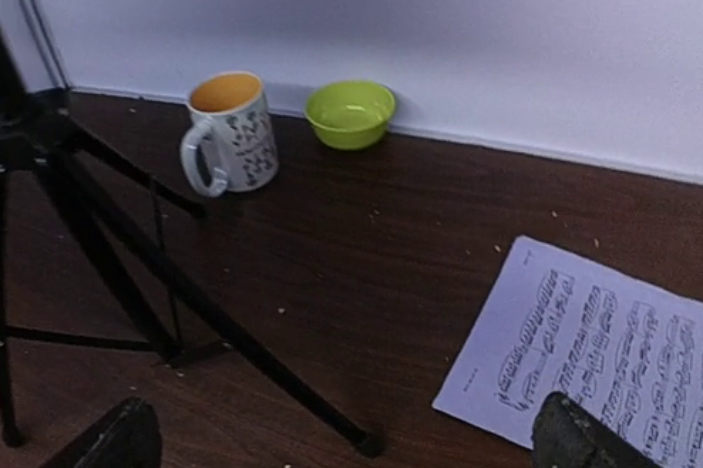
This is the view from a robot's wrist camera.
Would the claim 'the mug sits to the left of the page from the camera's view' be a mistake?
no
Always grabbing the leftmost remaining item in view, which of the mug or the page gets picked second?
the page
